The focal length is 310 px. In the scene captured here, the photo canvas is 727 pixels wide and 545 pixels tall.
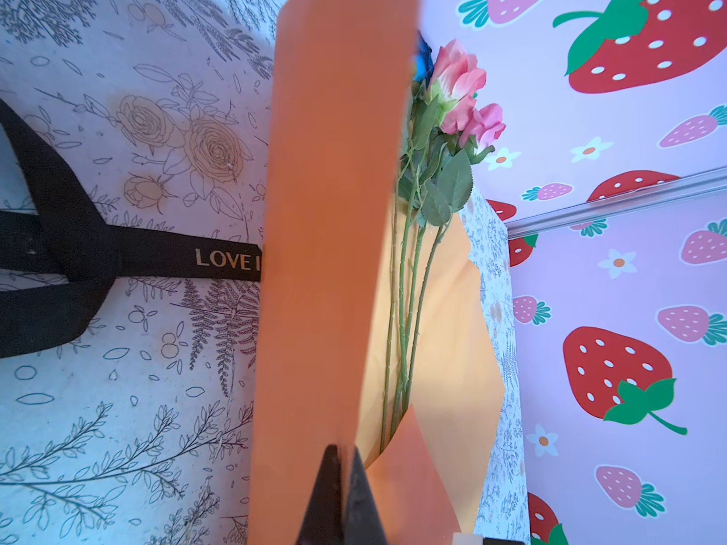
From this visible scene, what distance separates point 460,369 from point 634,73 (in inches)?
17.92

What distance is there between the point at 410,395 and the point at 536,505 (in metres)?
0.576

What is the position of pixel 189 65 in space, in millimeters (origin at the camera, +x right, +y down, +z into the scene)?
(-113, -125, 196)

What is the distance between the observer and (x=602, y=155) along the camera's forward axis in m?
0.610

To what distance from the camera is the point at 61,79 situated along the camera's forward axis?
142 mm

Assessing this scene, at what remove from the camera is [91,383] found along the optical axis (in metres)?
0.132

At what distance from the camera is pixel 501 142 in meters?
0.580

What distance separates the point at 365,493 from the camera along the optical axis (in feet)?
0.231

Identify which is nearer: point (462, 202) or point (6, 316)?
point (6, 316)

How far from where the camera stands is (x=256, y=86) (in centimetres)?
23.5

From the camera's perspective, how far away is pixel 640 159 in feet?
2.031

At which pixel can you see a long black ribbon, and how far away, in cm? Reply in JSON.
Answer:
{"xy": [60, 236], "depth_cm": 12.9}

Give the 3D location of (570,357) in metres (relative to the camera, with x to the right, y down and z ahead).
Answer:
(0.462, 0.180, 0.710)

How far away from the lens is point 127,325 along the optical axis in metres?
0.147

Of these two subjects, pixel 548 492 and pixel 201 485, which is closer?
pixel 201 485

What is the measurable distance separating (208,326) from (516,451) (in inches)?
26.33

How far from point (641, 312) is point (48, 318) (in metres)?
0.885

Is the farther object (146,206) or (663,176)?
(663,176)
